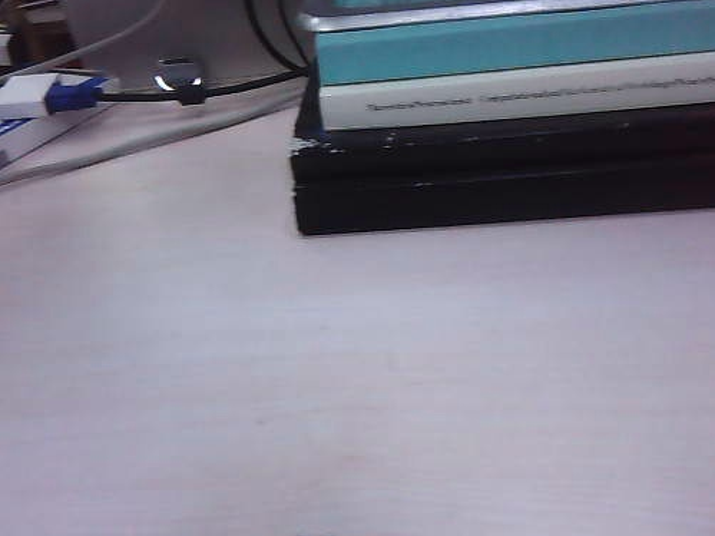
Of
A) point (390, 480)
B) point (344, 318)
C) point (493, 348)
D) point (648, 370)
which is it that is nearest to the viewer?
point (390, 480)

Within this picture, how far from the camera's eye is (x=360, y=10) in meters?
0.380

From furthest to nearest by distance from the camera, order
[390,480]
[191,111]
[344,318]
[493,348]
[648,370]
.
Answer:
[191,111] > [344,318] > [493,348] > [648,370] > [390,480]

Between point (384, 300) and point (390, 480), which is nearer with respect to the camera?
point (390, 480)

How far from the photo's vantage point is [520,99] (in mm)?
366

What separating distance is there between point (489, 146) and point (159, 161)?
10.14 inches

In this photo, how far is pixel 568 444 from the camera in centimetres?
24.2

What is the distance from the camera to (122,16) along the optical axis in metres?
0.590

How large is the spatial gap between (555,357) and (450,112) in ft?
0.525

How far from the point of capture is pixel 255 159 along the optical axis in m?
0.478

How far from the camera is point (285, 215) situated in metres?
0.407

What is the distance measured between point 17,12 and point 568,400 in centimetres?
63.8

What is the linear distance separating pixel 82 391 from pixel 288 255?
12.9 cm

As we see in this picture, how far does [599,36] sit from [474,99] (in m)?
0.073

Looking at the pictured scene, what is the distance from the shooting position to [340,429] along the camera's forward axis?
261 mm

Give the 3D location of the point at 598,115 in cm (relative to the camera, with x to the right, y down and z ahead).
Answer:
(13.3, -8.4, 36.2)

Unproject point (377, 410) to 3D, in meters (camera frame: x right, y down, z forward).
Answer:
(0.008, 0.059, 0.268)

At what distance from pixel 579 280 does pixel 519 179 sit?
70 millimetres

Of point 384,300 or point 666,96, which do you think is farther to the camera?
point 666,96

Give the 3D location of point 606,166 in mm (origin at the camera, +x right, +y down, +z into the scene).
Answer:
(136, -55, 355)

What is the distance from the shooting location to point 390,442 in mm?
253

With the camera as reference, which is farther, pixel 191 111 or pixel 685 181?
pixel 191 111

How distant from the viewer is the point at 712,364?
10.49 inches
